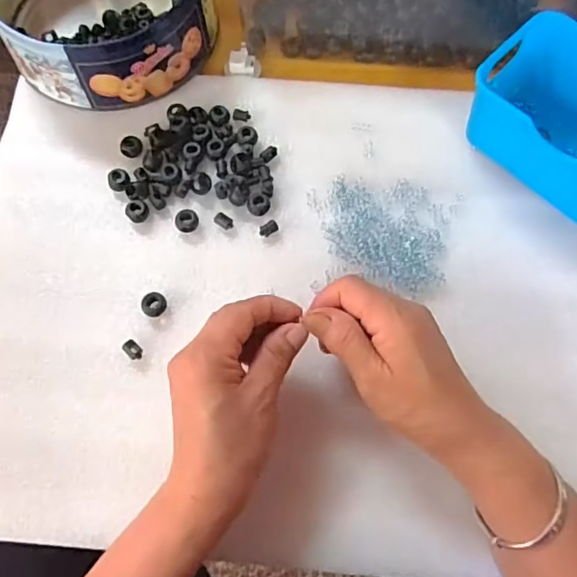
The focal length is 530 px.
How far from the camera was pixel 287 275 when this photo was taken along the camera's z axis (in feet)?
1.312

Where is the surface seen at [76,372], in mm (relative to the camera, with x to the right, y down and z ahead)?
(-149, 59, 371)

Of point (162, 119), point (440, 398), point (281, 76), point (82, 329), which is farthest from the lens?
point (281, 76)

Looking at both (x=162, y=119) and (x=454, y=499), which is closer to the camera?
(x=454, y=499)

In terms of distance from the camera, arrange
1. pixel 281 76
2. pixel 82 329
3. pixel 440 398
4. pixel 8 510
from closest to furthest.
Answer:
pixel 440 398
pixel 8 510
pixel 82 329
pixel 281 76

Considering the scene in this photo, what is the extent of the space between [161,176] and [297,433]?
0.222 meters

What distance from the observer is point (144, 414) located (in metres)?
0.365

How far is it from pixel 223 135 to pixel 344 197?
112 millimetres

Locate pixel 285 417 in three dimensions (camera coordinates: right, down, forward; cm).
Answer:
(-0.3, 8.7, 36.5)

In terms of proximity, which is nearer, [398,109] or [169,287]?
[169,287]

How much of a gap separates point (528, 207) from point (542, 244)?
0.031m

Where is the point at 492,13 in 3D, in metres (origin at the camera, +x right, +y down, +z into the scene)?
(0.188, -0.254, 0.487)

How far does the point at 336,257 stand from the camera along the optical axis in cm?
40.3

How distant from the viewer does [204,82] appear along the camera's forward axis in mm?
458

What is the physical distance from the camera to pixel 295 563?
1.157 ft

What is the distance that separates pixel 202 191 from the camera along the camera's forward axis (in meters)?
0.415

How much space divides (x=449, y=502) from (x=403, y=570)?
0.052 metres

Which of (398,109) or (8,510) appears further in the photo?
(398,109)

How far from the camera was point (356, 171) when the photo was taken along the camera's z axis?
1.406 ft

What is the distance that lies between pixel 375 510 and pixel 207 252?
0.706 feet

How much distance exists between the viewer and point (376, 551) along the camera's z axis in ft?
1.168

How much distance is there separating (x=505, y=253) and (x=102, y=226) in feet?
1.024

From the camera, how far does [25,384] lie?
1.191ft
